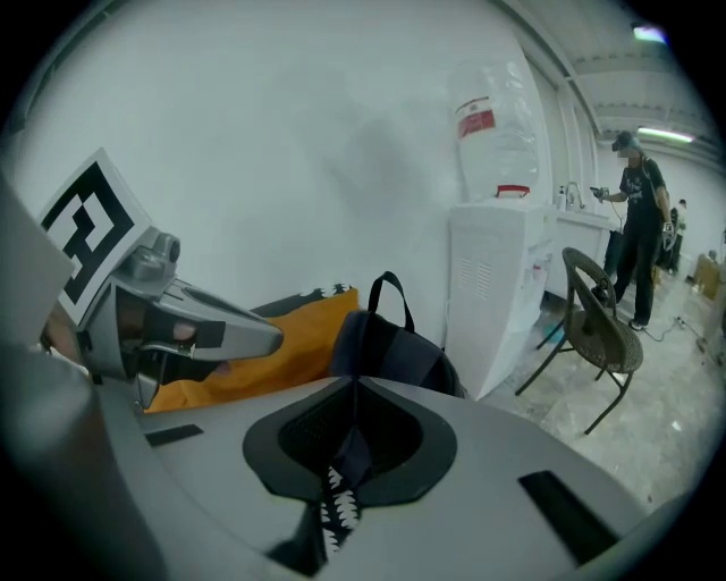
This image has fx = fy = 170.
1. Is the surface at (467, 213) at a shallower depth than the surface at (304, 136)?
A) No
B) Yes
A)
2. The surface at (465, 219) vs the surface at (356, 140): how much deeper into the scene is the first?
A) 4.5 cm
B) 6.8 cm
B)
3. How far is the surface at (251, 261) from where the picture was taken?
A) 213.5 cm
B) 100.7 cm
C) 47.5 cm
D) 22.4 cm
C)
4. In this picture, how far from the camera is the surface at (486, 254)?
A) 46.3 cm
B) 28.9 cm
A)
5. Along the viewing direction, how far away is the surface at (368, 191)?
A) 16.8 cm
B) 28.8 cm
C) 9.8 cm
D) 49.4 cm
D)
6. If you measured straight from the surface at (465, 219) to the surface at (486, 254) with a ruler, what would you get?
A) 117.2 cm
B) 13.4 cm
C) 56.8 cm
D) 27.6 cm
B)
